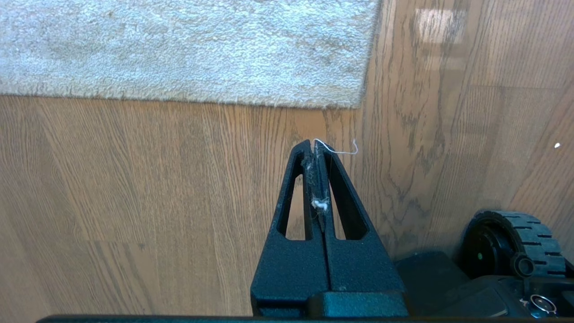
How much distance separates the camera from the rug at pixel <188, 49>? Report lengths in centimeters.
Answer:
39.0 cm
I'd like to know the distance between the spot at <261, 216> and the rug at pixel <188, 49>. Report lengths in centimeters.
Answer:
29.5 cm
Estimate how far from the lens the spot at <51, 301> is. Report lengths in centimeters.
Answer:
65.6 cm
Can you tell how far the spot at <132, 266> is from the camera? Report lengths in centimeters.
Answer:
59.5 cm
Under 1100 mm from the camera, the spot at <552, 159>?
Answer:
yes
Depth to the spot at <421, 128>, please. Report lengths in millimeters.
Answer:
439 mm
